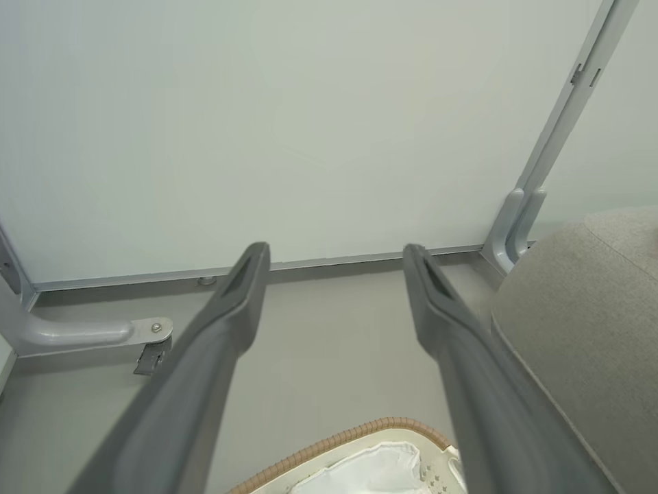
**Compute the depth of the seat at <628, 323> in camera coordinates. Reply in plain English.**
As far as I can tell, the seat at <628, 323> is 38.2 centimetres from the camera.

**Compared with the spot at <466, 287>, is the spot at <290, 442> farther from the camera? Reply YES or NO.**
NO

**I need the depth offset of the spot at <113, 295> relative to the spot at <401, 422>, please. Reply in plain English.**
Behind the spot at <401, 422>, at a greater camera distance, sits the spot at <113, 295>, by 26.5 centimetres.

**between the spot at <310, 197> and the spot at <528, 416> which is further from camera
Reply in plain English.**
In terms of distance to the camera, between the spot at <310, 197> and the spot at <528, 416> the larger belongs to the spot at <310, 197>.

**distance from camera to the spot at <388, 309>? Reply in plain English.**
The spot at <388, 309> sits 72.4 centimetres from the camera.

